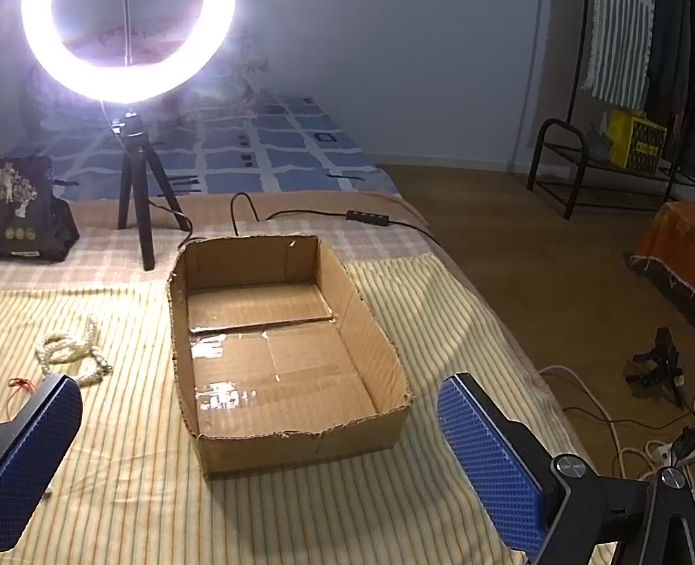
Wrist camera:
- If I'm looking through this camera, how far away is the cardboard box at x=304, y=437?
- It's 0.3 m away.
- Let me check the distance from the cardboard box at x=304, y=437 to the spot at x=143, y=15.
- Estimated: 1.4 m.
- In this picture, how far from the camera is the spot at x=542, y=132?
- Depth: 1.8 m.
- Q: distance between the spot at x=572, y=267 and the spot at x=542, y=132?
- They're about 0.7 m apart.
